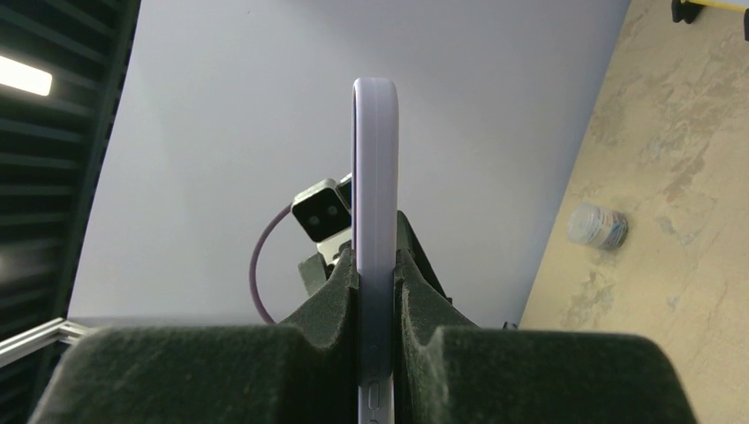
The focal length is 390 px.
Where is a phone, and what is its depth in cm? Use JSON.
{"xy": [375, 96], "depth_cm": 10.3}
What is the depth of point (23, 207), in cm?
204.3
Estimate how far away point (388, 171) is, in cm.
10.6
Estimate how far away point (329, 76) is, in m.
0.749
